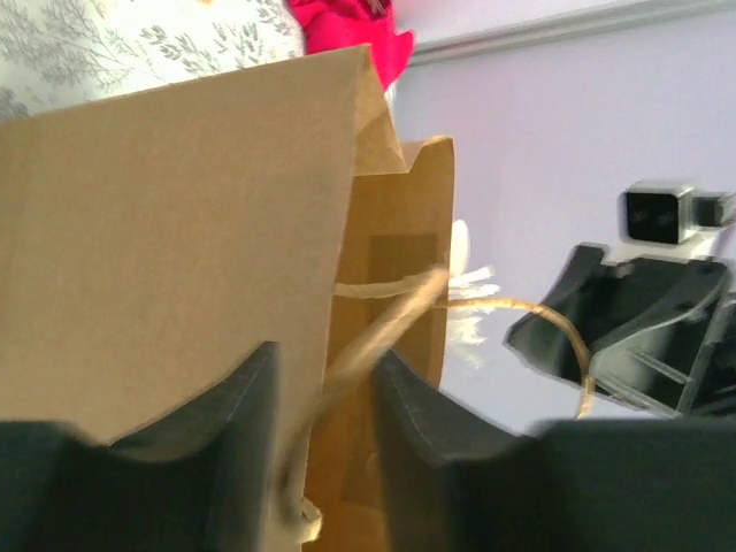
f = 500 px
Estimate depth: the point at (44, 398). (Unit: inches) 9.4
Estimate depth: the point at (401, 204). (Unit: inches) 10.8
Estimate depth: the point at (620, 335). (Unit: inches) 11.2
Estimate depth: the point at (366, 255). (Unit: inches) 11.0
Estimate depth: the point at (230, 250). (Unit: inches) 7.6
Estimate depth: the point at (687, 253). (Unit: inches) 13.4
